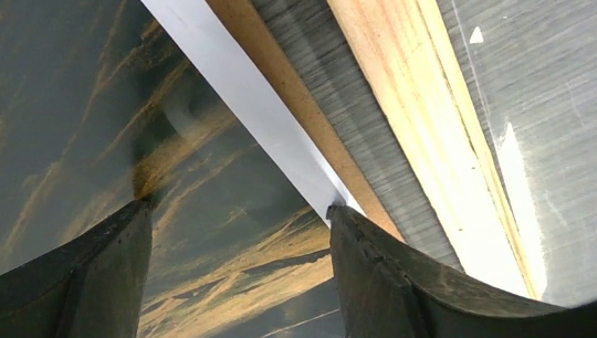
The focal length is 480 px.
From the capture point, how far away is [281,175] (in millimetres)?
142

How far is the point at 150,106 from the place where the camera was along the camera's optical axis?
4.77 inches

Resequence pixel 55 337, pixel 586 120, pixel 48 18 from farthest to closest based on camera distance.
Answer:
pixel 586 120 → pixel 48 18 → pixel 55 337

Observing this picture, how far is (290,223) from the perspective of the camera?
15.8cm

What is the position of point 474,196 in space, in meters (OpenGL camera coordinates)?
(0.054, -0.008, -0.155)

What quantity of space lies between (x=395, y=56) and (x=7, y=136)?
105mm

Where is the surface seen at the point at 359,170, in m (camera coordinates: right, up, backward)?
(0.018, 0.000, -0.144)

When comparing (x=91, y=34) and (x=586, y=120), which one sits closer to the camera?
(x=91, y=34)

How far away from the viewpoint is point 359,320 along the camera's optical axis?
114 mm

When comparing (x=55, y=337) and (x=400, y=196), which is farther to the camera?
(x=400, y=196)

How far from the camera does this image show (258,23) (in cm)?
10.9

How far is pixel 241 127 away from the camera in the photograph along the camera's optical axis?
0.129 m

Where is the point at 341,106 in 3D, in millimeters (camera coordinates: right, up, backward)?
(11, 17, -128)

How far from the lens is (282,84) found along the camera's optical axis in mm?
121

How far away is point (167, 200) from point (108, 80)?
1.78 inches

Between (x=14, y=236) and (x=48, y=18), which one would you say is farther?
(x=14, y=236)

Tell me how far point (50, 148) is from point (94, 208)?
0.086 feet

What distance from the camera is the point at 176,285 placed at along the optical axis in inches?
6.97

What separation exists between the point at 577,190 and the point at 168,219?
0.129 meters

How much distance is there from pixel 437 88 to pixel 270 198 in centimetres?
5.8

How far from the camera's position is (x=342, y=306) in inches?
5.27

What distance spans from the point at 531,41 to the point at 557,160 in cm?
4.5

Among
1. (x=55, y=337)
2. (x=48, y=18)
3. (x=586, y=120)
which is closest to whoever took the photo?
(x=55, y=337)
